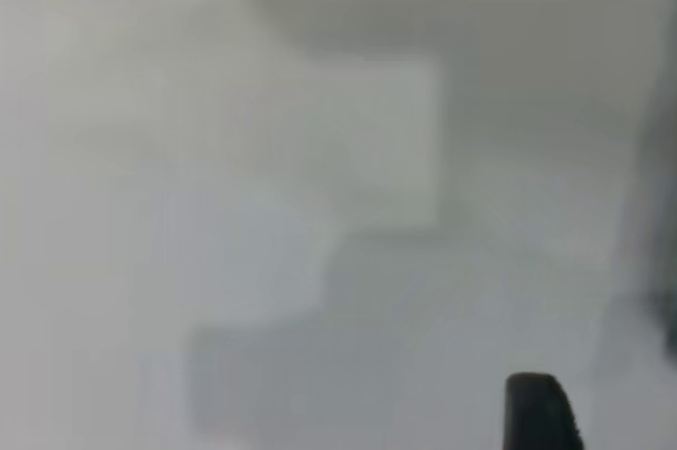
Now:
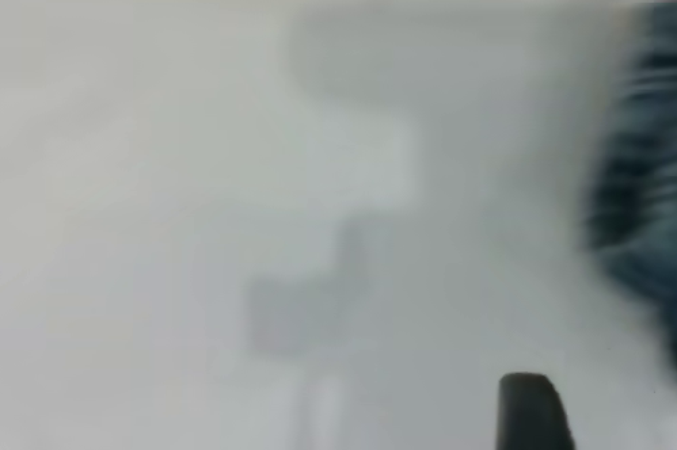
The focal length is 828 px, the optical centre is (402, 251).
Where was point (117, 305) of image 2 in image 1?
out of view
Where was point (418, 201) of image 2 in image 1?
out of view
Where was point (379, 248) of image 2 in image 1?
out of view
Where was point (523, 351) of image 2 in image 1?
out of view
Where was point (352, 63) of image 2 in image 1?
out of view
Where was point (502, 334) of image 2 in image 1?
out of view
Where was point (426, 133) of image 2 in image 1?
out of view
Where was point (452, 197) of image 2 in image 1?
out of view
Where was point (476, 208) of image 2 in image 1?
out of view
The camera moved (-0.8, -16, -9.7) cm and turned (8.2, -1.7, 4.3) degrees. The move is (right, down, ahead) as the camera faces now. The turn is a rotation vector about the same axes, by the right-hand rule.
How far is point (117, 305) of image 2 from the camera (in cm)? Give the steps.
In image 1: out of view, so can't triangulate
Depth ≈ 24.7 cm
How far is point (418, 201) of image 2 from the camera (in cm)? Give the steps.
In image 1: out of view, so can't triangulate
Depth ≈ 24.0 cm
